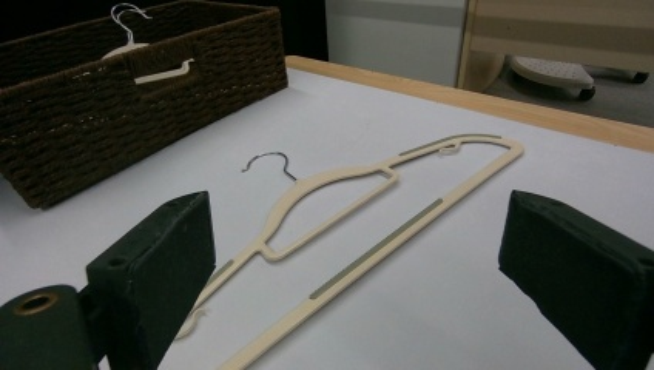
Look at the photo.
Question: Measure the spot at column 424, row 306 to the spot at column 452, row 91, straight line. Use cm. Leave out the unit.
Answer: 39.1

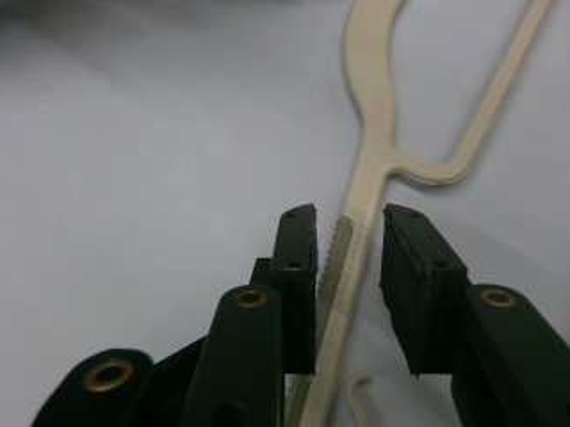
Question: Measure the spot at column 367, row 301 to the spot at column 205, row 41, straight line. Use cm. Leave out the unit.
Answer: 12.9

